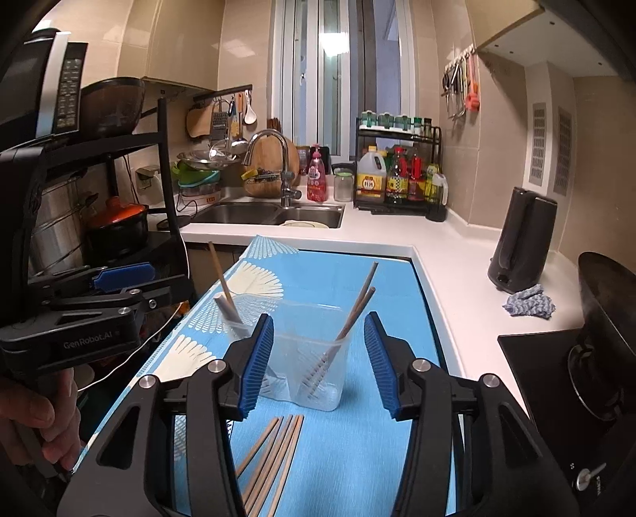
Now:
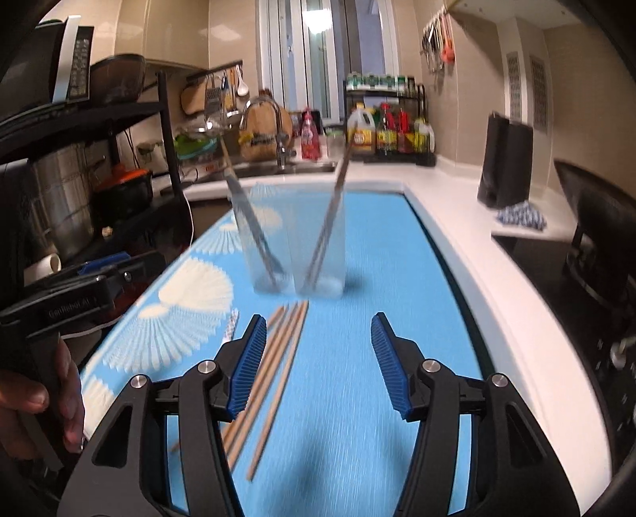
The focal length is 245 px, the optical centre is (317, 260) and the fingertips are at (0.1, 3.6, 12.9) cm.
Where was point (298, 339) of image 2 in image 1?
[293, 452]
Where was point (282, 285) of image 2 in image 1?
[276, 388]
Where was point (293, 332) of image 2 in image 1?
[288, 446]
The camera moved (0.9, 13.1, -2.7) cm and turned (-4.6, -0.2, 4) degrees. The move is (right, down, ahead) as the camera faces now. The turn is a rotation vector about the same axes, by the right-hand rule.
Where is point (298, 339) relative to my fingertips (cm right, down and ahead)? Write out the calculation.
Match in image 1: (293, 452)
Lens distortion: too large to triangulate
Estimated depth ≈ 27.8 cm
Right of the camera ≈ -2.3 cm
Down from the camera ≈ 9.2 cm
From the fingertips = (right, down, depth) − fingertips = (-2.3, 9.2, 27.8) − (0.1, 3.6, 12.9) = (-2.4, 5.6, 14.9) cm
Would closing now pinch that exact spot? no
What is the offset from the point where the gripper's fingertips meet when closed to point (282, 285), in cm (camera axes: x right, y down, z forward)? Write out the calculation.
Match in image 1: (276, 388)
Lens distortion: too large to triangulate
Estimated depth ≈ 35.5 cm
Right of the camera ≈ -5.2 cm
Down from the camera ≈ 3.7 cm
From the fingertips = (right, down, depth) − fingertips = (-5.2, 3.7, 35.5) − (0.1, 3.6, 12.9) = (-5.3, 0.1, 22.6) cm
Would closing now pinch that exact spot? no
